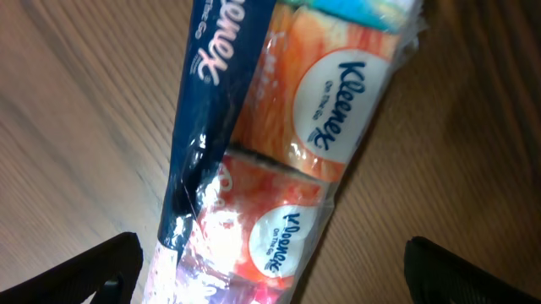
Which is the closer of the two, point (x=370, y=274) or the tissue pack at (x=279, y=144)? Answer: The tissue pack at (x=279, y=144), I think.
